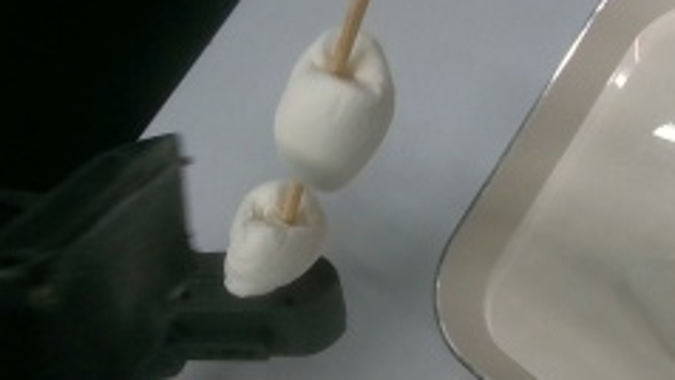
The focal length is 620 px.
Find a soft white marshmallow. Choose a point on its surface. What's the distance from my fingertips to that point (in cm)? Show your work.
Where the fingertips would meet: pixel (438, 180), depth ≈ 11.2 cm
Soft white marshmallow: pixel (273, 253), depth ≈ 13.6 cm
Forward = object depth - fingertip depth = 13.6 - 11.2 = 2.4 cm
Right of the fingertips ≈ -3.4 cm
Down from the fingertips ≈ 1.8 cm
Straight-line distance = sqrt(forward^2 + right^2 + down^2) = sqrt(2.4^2 + (-3.4)^2 + 1.8^2) = 4.5 cm
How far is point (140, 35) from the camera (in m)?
0.729
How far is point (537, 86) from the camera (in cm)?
24.1
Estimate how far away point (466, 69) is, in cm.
27.2
